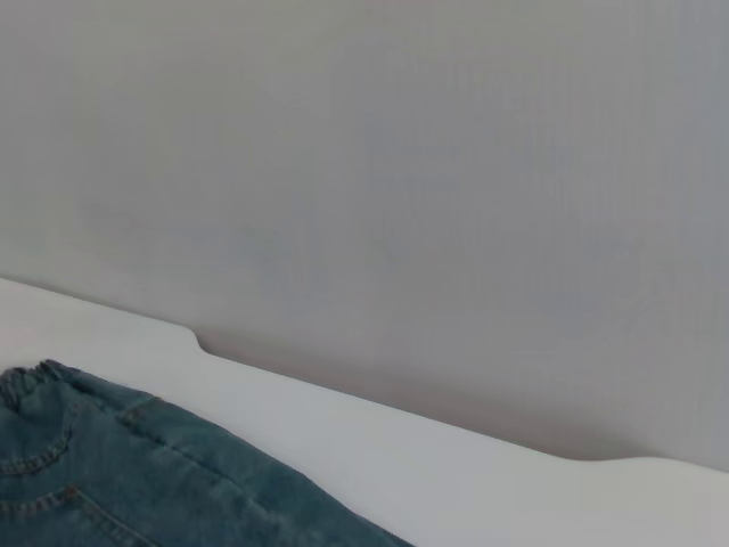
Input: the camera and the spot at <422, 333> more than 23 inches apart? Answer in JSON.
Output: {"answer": false}
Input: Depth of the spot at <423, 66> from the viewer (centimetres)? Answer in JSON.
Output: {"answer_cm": 37.7}
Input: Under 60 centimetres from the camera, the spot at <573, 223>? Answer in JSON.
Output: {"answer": true}
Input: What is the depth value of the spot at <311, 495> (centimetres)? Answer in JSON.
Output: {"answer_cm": 36.8}
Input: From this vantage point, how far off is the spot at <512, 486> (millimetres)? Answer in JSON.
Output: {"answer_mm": 378}
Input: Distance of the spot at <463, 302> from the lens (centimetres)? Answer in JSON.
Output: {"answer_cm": 43.4}
